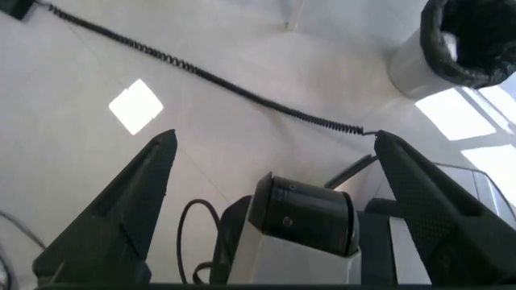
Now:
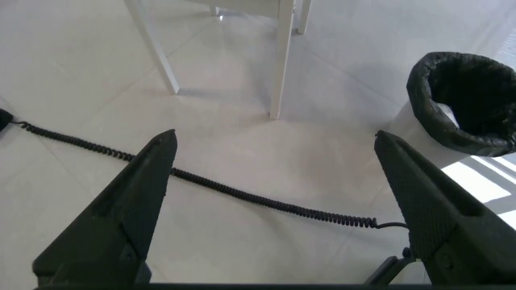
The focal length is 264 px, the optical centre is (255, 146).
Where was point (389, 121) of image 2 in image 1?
[397, 46]
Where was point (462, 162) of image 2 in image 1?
[453, 90]
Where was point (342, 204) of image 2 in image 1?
[338, 115]
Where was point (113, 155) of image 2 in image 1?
[139, 48]
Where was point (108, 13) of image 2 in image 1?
out of view
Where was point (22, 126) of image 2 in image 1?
[48, 8]
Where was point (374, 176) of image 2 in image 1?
[371, 94]
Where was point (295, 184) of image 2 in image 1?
[301, 93]
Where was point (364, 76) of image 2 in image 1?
out of view
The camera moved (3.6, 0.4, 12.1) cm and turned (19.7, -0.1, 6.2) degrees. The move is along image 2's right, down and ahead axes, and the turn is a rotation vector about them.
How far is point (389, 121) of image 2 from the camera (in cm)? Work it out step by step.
Match in image 1: (397, 46)
Lens distortion: small
Without the rotation = (397, 46) rotated by (-19.7, 0.1, -6.2) degrees = (381, 128)
Shift in x = 381 - 389 = -8 px, too small to triangulate
Depth by eye: about 84.3 cm
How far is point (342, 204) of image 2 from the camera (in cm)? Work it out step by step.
Match in image 1: (338, 115)
Lens distortion: small
Without the rotation = (338, 115) rotated by (-19.7, 0.1, -6.2) degrees = (341, 198)
Shift in y = 198 - 204 = -6 px, too small to triangulate
Depth by eye: about 75.8 cm
